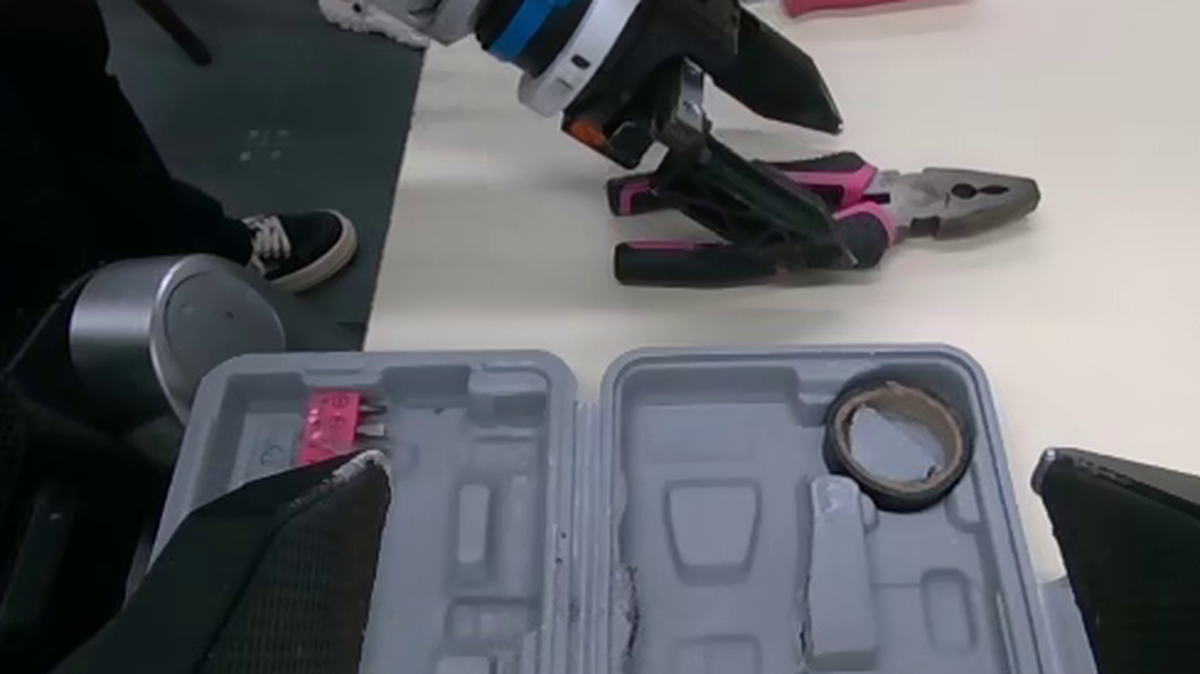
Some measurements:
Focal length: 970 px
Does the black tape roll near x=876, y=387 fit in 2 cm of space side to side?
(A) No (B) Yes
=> (A) No
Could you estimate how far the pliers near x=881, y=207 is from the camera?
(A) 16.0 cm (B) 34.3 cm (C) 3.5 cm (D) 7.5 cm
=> (B) 34.3 cm
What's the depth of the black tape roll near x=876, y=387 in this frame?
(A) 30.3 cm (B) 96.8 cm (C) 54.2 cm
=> (A) 30.3 cm
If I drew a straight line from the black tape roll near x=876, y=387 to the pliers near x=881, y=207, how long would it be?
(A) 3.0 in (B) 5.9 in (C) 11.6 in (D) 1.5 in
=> (A) 3.0 in
